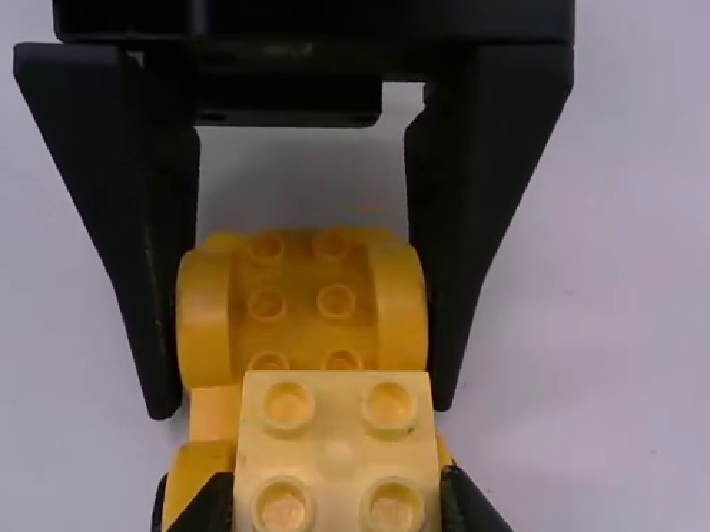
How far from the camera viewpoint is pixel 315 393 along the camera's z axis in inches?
3.65

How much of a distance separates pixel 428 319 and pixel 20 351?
10.8 centimetres

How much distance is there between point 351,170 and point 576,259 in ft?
0.249

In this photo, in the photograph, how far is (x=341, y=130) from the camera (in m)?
0.197

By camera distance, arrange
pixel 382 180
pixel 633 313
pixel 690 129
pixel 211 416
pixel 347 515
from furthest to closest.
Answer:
1. pixel 690 129
2. pixel 382 180
3. pixel 633 313
4. pixel 211 416
5. pixel 347 515

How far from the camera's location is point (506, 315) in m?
0.161

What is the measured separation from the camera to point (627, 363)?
0.511ft

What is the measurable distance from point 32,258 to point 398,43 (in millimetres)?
125

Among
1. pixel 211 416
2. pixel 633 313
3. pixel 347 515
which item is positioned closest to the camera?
pixel 347 515

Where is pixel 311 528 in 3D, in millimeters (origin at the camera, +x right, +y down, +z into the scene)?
(-6, 39, 80)

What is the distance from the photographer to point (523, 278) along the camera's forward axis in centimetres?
16.9

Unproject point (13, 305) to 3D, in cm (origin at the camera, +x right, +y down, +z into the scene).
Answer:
(-9.6, 1.1, 15.2)

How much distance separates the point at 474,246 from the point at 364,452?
0.050m

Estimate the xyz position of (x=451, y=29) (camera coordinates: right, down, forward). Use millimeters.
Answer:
(16, -40, 98)

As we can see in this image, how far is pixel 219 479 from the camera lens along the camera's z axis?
3.35 inches

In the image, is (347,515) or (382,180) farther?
(382,180)

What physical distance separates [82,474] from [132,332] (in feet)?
0.137

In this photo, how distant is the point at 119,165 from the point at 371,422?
65 mm

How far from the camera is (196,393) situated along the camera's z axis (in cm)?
12.2

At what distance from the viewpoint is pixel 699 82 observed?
0.223 m

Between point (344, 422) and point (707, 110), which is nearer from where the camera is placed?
point (344, 422)

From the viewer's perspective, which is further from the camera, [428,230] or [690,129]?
[690,129]

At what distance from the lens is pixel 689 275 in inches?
6.83
